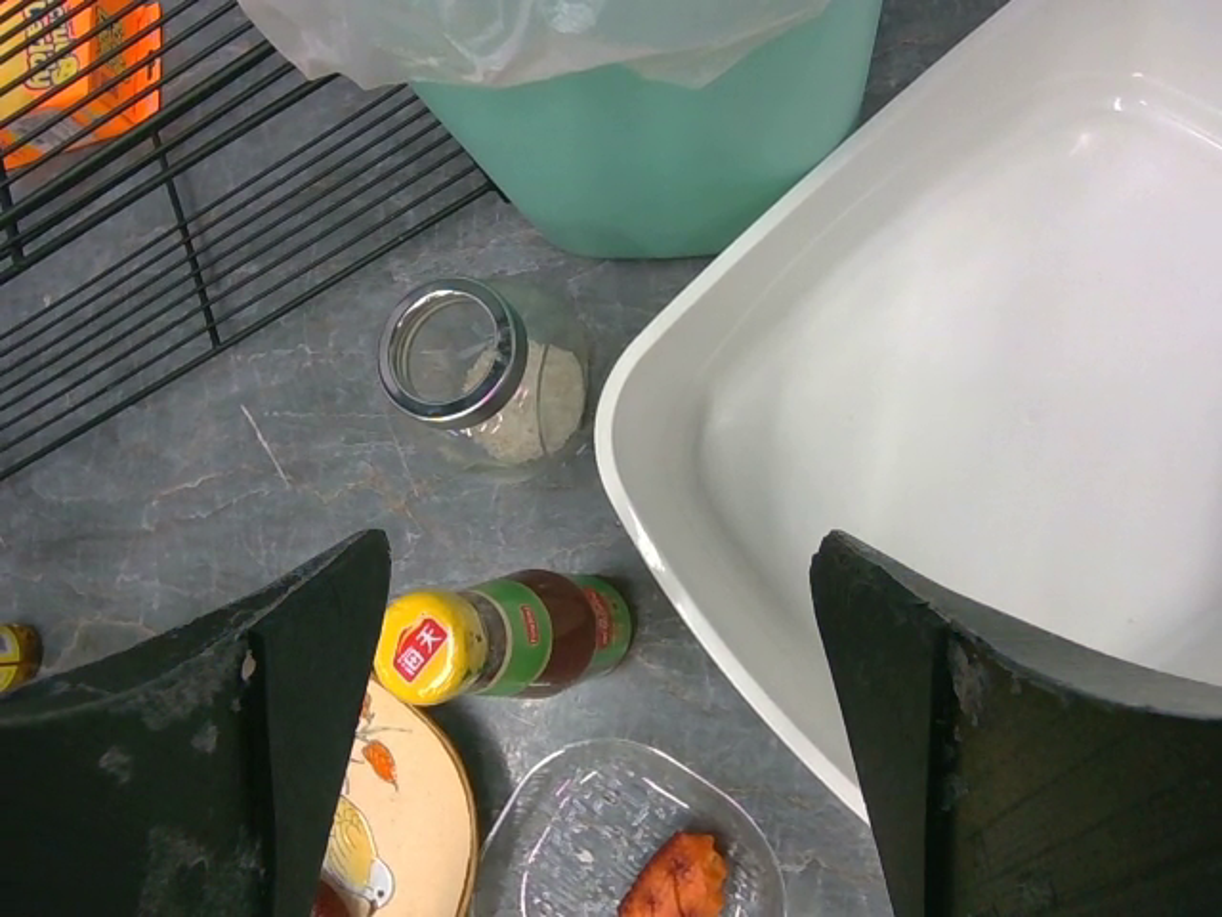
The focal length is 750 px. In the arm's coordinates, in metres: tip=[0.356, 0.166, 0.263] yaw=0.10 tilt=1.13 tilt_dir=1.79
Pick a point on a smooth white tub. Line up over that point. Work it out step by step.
Smooth white tub: pixel (993, 383)
Where the gripper would land: (708, 594)
Gap right in the picture ≈ 0.140 m
Gap up in the picture ≈ 0.102 m
Picture right, in the arm's axes = (cos(yaw), sin(yaw)) = (cos(0.10), sin(0.10)) = (0.995, 0.100)
Picture up, in the arm's axes = (-sin(yaw), cos(yaw)) = (-0.100, 0.995)
Move = gap right × picture right + gap up × picture up = 0.140 × (0.995, 0.100) + 0.102 × (-0.100, 0.995) = (0.129, 0.115) m
Goal = tip + move = (0.356, 0.166) + (0.129, 0.115) = (0.485, 0.281) m
Distance to move = √(0.129² + 0.115²) = 0.173 m
Lined up before the move (within 0.02 m)? 0.173 ≥ 0.02, so no
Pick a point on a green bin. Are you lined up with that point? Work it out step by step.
Green bin: pixel (650, 153)
Where the gripper would land: (708, 594)
Gap right in the picture ≈ -0.007 m
Gap up in the picture ≈ 0.171 m
Picture right, in the arm's axes = (cos(yaw), sin(yaw)) = (cos(0.10), sin(0.10)) = (0.995, 0.100)
Picture up, in the arm's axes = (-sin(yaw), cos(yaw)) = (-0.100, 0.995)
Move = gap right × picture right + gap up × picture up = -0.007 × (0.995, 0.100) + 0.171 × (-0.100, 0.995) = (-0.024, 0.169) m
Goal = tip + move = (0.356, 0.166) + (-0.024, 0.169) = (0.332, 0.335) m
Distance to move = √((-0.024)² + 0.169²) = 0.171 m
Lined up (within 0.02 m)? 0.171 ≥ 0.02, so no
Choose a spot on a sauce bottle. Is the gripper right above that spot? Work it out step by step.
Sauce bottle: pixel (506, 640)
Where the gripper would land: (708, 594)
Gap right in the picture ≈ -0.055 m
Gap up in the picture ≈ -0.019 m
Picture right, in the arm's axes = (cos(yaw), sin(yaw)) = (cos(0.10), sin(0.10)) = (0.995, 0.100)
Picture up, in the arm's axes = (-sin(yaw), cos(yaw)) = (-0.100, 0.995)
Move = gap right × picture right + gap up × picture up = -0.055 × (0.995, 0.100) + (-0.019) × (-0.100, 0.995) = (-0.053, -0.024) m
Goal = tip + move = (0.356, 0.166) + (-0.053, -0.024) = (0.303, 0.142) m
Distance to move = √((-0.053)² + (-0.024)²) = 0.058 m
Lined up (within 0.02 m)? 0.058 ≥ 0.02, so no
